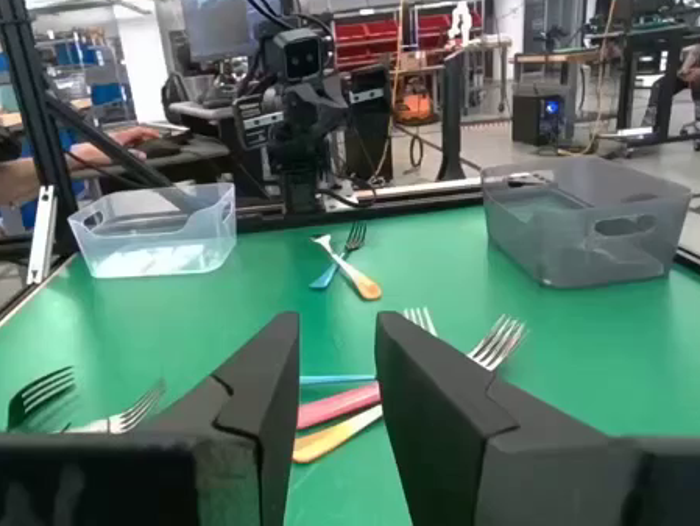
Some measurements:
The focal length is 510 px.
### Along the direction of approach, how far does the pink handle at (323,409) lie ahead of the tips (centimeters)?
20.2 centimeters

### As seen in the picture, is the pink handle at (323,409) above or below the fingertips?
below

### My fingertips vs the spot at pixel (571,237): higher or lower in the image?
lower

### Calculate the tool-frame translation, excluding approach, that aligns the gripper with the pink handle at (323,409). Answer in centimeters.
1.2 centimeters right / 18.1 centimeters down

